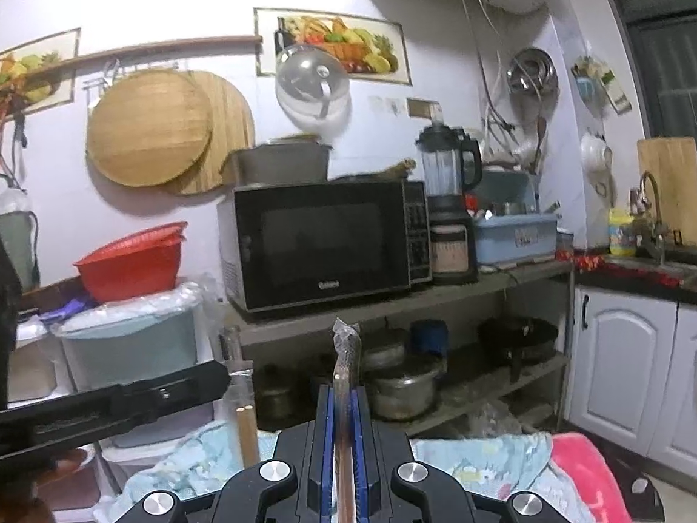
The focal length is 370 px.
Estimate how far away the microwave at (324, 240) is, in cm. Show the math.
True span ≈ 26.1 cm
Endpoints: (321, 182), (328, 302)
Span in the image = sqrt((328 - 321)^2 + (302 - 182)^2) = 120 px
Distance from the camera = focal length * true span / span in the image = 370 * 26.1 / 120 = 80.5 cm
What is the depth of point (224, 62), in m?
0.951
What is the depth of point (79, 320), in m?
0.635
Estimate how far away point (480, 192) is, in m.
1.168
